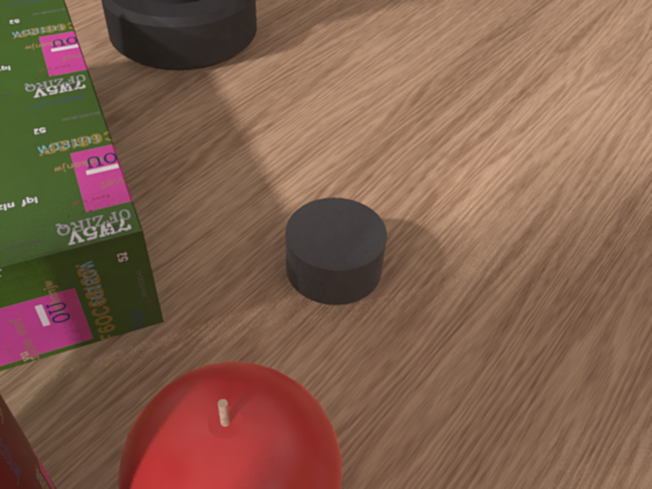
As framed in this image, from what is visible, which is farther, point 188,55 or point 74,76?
point 188,55

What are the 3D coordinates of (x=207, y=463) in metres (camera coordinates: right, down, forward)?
(-0.032, 0.058, 0.182)

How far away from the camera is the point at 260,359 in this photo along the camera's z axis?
0.911 ft

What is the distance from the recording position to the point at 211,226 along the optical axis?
12.92 inches

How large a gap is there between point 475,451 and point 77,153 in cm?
19.3

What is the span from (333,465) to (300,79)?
272 mm

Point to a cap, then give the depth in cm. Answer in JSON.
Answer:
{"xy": [335, 250], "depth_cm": 28.8}

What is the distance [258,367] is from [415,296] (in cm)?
11.0

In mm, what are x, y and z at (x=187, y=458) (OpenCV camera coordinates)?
(-37, 57, 183)

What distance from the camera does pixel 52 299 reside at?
25.3 centimetres

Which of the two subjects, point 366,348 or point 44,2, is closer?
point 366,348

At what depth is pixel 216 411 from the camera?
191 millimetres

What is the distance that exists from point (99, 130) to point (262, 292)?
96mm

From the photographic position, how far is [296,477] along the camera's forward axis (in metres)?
0.187

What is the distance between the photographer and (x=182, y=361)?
0.275 m

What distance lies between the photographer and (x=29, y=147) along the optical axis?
0.275 m

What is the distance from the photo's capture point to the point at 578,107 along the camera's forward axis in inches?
15.97

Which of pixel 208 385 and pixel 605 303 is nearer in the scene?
pixel 208 385
